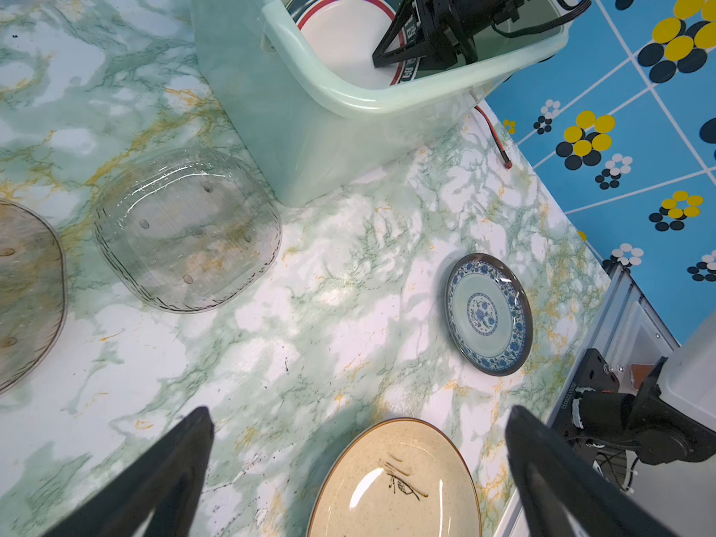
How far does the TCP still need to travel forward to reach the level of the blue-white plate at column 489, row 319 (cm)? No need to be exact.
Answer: About 27 centimeters.
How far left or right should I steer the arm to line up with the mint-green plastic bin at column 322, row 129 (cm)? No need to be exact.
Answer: Left by 2 centimeters.
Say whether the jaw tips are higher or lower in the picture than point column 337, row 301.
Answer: Lower.
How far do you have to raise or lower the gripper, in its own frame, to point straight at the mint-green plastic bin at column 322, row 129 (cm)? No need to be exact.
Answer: Up by 6 centimeters.
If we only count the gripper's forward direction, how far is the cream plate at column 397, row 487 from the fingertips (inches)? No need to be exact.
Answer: About 4 inches.
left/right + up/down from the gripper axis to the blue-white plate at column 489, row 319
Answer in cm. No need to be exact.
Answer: Right by 19 centimeters and down by 18 centimeters.
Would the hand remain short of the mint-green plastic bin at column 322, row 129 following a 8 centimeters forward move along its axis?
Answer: Yes.
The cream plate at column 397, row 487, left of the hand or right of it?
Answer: Right.
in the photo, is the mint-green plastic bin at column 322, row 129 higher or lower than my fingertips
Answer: Higher.
